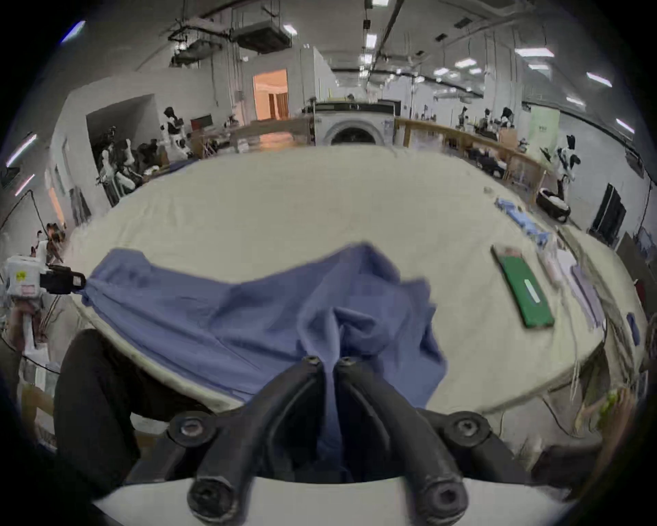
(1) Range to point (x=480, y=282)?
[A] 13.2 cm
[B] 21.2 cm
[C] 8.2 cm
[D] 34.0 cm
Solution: [B] 21.2 cm
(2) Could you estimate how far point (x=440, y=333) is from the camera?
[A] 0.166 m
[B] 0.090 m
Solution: [A] 0.166 m
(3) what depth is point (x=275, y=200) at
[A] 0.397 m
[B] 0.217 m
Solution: [A] 0.397 m
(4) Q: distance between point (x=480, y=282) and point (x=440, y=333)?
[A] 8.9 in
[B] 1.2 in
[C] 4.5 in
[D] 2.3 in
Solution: [C] 4.5 in
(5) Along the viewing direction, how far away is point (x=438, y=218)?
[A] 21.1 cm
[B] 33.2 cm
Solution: [B] 33.2 cm
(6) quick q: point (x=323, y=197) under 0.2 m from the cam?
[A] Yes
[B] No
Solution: [B] No
